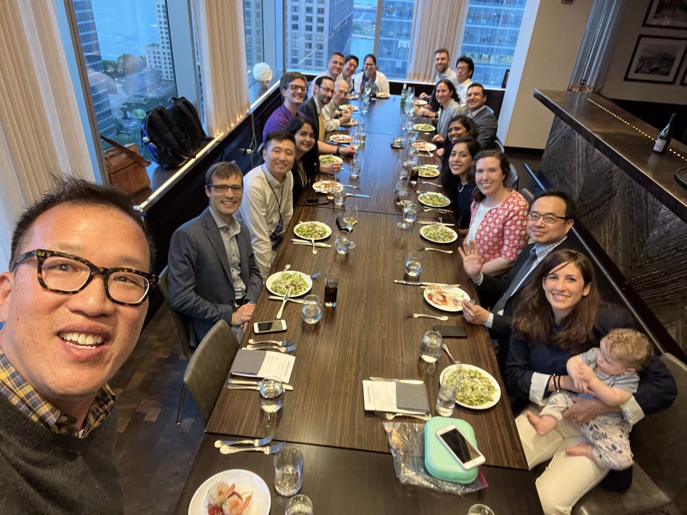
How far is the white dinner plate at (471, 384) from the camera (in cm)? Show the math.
Opposite edges: (441, 372), (499, 401)
True size ≈ 25.9 cm
Apparent size = √((499 − 441)² + (401 − 372)²) = 65 px
Focal length ≈ 420 px
Depth = focal length × true size ÷ apparent size = 420 × 25.9 ÷ 65 = 167.4 cm
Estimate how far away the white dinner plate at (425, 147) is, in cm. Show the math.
Opposite edges: (412, 144), (436, 148)
True size ≈ 25.8 cm
Apparent size = √((436 − 412)² + (148 − 144)²) = 24 px
Depth = focal length × true size ÷ apparent size = 420 × 25.8 ÷ 24 = 451.5 cm
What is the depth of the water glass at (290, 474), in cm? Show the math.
Opposite edges: (288, 445), (288, 497)
True size ≈ 15.6 cm
Apparent size = 497 − 445 = 52 px
Depth = focal length × true size ÷ apparent size = 420 × 15.6 ÷ 52 = 126.0 cm
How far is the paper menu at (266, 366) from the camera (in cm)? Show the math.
Opposite edges: (233, 360), (293, 368)
True size ≈ 23.7 cm
Apparent size = √((293 − 233)² + (368 − 360)²) = 61 px
Depth = focal length × true size ÷ apparent size = 420 × 23.7 ÷ 61 = 163.2 cm
